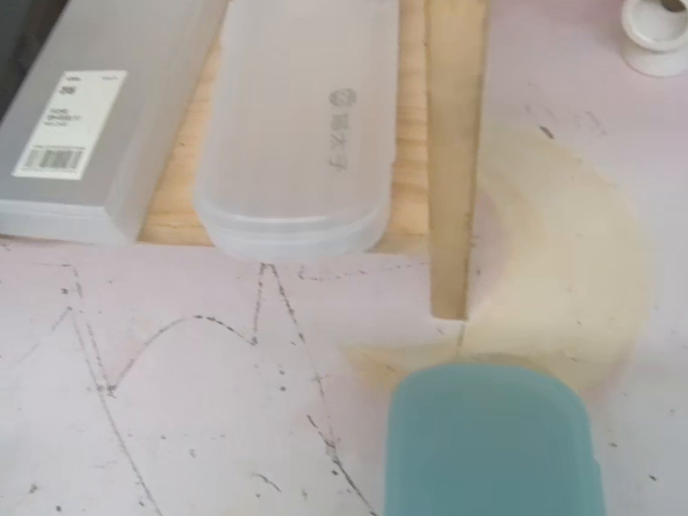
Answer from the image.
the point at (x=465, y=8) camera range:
14.7 centimetres
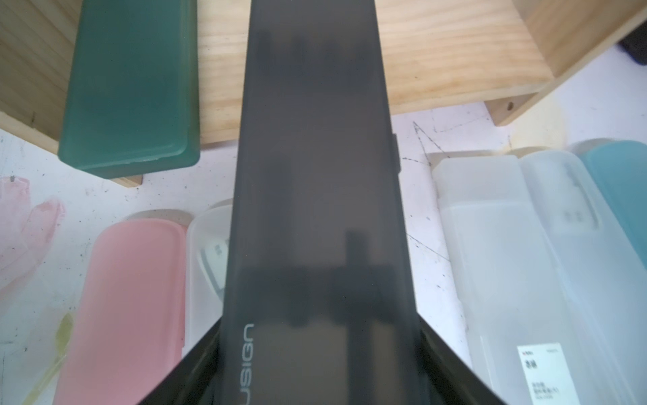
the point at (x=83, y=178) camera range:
21.9 centimetres
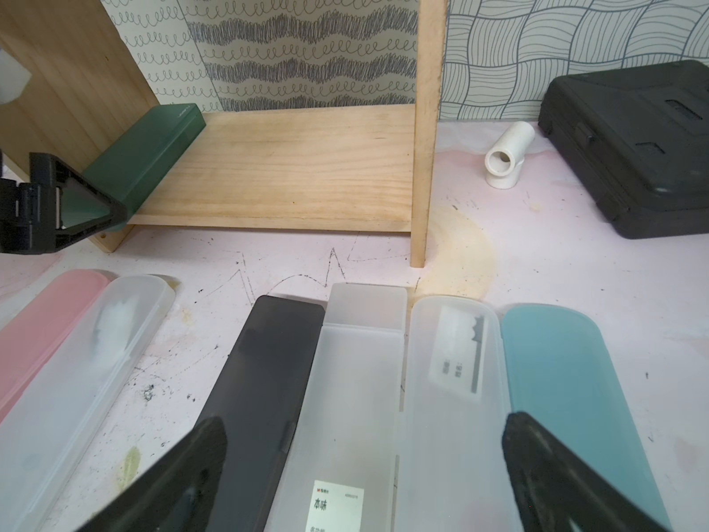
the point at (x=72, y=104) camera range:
33.0 centimetres
